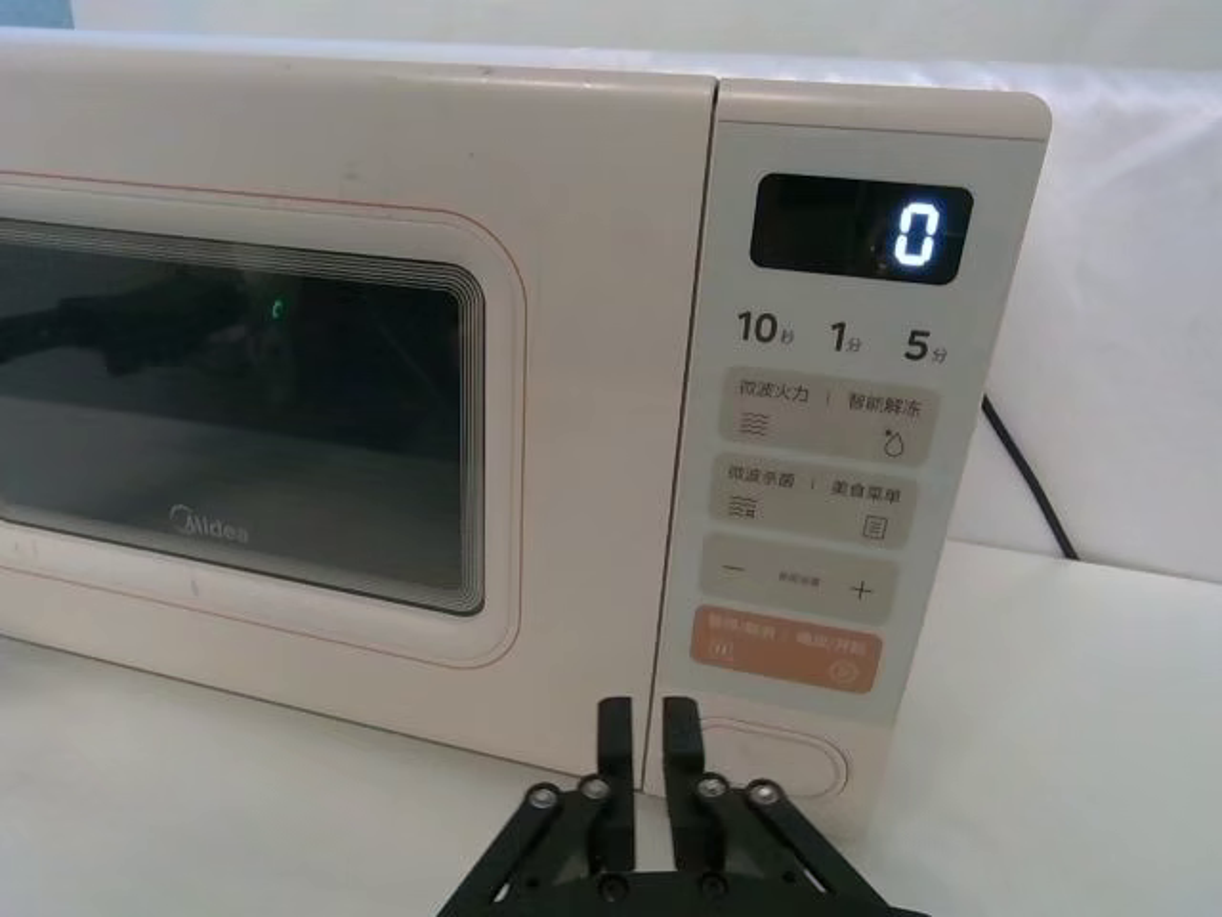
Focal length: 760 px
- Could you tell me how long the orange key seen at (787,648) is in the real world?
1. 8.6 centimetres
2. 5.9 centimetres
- 2
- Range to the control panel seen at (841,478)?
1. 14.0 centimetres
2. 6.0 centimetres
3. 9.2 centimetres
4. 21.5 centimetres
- 4
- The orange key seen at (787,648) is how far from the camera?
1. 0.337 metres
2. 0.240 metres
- 2
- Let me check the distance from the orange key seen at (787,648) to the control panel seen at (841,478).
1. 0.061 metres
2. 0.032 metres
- 1
